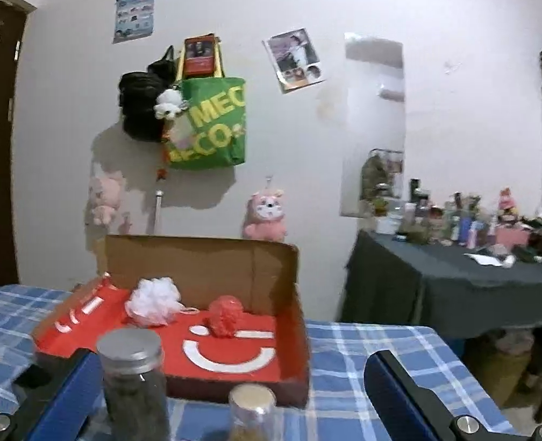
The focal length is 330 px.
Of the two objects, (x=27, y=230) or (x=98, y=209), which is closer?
(x=98, y=209)

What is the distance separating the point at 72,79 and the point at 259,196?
114.3 centimetres

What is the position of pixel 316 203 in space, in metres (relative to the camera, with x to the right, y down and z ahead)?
(0.208, -0.079, 1.492)

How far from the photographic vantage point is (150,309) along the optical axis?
492mm

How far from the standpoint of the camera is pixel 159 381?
0.240 metres

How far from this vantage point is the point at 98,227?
149.1 centimetres

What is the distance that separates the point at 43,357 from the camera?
1.062ft

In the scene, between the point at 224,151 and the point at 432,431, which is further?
the point at 224,151

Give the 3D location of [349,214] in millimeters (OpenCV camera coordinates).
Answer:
(362, -32, 1499)

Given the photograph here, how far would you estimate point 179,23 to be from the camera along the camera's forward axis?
4.461 feet

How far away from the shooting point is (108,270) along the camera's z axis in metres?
0.575

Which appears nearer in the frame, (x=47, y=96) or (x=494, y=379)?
(x=494, y=379)

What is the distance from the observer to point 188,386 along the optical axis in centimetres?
32.9

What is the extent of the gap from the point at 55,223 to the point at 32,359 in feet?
4.578

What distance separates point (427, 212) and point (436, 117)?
1.754 feet

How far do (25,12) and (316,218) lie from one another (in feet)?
6.732

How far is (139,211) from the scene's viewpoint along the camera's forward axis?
1484 mm

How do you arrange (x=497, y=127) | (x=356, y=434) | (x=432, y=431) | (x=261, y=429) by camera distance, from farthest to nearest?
(x=497, y=127) > (x=356, y=434) > (x=261, y=429) > (x=432, y=431)

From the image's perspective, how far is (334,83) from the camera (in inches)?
55.79

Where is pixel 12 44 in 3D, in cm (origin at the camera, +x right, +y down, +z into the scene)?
(-138.5, -106.2, 124.4)

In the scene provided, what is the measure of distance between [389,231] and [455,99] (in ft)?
2.580

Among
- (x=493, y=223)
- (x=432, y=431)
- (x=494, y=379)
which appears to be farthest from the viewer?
(x=493, y=223)

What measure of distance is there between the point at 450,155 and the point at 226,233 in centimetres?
117.0
